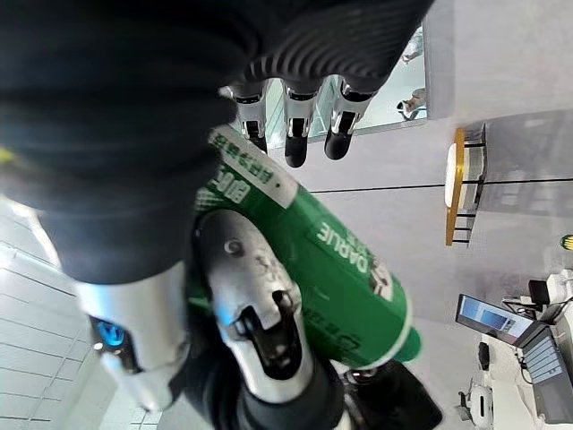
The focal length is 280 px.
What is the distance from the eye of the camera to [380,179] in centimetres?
80.8

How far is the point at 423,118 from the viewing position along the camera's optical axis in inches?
23.97

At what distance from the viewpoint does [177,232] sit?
0.212ft

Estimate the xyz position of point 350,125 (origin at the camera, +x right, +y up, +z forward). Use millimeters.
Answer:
(49, 64, 175)

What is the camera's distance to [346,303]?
11.0 centimetres

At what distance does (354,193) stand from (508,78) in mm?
452

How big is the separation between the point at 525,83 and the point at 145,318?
0.696m

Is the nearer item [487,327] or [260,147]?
[260,147]

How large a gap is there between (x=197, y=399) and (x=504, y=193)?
86.5 cm

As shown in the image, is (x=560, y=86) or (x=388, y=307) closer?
(x=388, y=307)

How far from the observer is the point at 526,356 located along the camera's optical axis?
95.0 cm

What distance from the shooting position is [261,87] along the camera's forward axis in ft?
0.452

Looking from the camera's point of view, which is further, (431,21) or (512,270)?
(512,270)

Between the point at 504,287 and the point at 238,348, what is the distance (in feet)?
4.303

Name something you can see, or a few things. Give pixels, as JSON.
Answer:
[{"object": "tube", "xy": [349, 270]}]

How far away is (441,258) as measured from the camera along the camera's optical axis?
1.033 meters

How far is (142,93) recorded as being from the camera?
0.166 ft

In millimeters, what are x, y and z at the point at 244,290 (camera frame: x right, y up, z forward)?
(-7, -17, 76)
